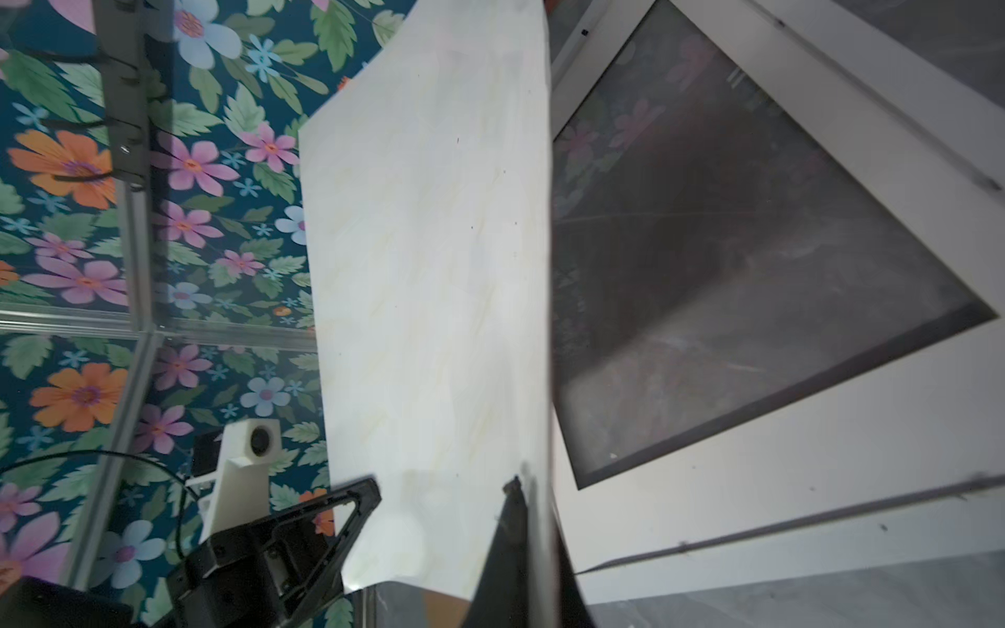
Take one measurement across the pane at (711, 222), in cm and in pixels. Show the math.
Actual size ≈ 31.5 cm
Edges: (633, 34), (787, 403)
Apparent size = √((787 − 633)² + (403 − 34)²) = 400 px
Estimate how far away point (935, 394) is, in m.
0.16
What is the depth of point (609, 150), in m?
0.33
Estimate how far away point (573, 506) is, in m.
0.29
